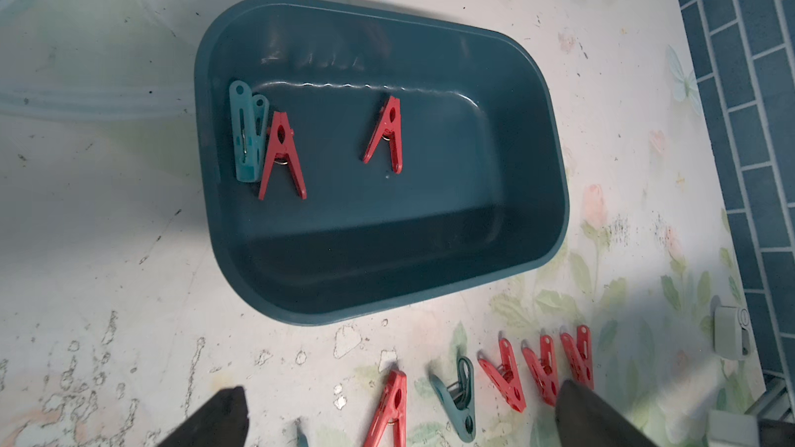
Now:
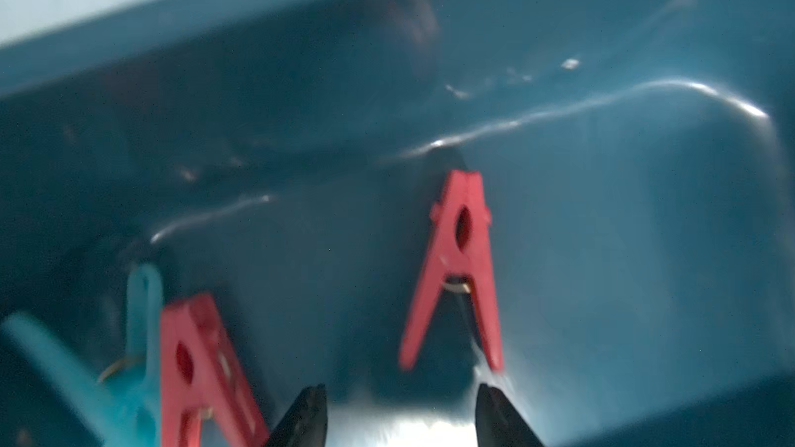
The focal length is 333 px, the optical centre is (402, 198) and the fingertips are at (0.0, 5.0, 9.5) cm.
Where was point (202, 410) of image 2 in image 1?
[282, 158]
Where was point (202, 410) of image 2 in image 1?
[282, 157]
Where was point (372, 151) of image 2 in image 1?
[359, 80]
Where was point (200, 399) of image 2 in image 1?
[285, 151]
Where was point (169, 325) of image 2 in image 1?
[277, 117]
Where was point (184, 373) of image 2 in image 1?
[280, 138]
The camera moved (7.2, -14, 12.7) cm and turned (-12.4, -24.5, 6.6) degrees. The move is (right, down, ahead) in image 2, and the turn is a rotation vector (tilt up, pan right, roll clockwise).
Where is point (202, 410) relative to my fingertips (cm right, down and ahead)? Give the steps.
Match in image 1: (282, 158)
Lens distortion: small
With the camera's turn undone = (282, 158) rotated by (12.4, 24.5, -6.6) degrees = (420, 92)
Parallax in y = 92 - 410 = -318 px
Pixels from centre = 92 - 198 = -106 px
Depth = (focal length * move down - pixels from centre * move ahead) / parallax = (333 * (-14) - (-106) * 12.7) / (-318) = (-4662 - (-1346.2)) / (-318) = -3315.8 / (-318) = 10.4 cm
Right of the camera ~ -6.2 cm
Down from the camera ~ 6.2 cm
Offset = (right, down, depth) - fingertips = (-6.2, 6.2, 10.4) - (0.0, 5.0, 9.5) = (-6.2, 1.2, 0.9) cm
If I closed now, would that point be between the fingertips? no
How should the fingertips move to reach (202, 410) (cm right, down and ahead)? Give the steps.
Match in image 1: (282, 157)
Lens distortion: small
With the camera's turn undone = (282, 157) rotated by (12.4, 24.5, -6.6) degrees = (419, 91)
Parallax in y = 91 - 410 = -319 px
Pixels from centre = 91 - 198 = -107 px
Depth = (focal length * move down - pixels from centre * move ahead) / parallax = (333 * (-14) - (-107) * 12.7) / (-319) = (-4662 - (-1358.9)) / (-319) = -3303.1 / (-319) = 10.4 cm
Right of the camera ~ -6.3 cm
Down from the camera ~ 6.2 cm
Offset = (right, down, depth) - fingertips = (-6.3, 6.2, 10.4) - (0.0, 5.0, 9.5) = (-6.3, 1.2, 0.9) cm
If I closed now, would that point be between the fingertips? no
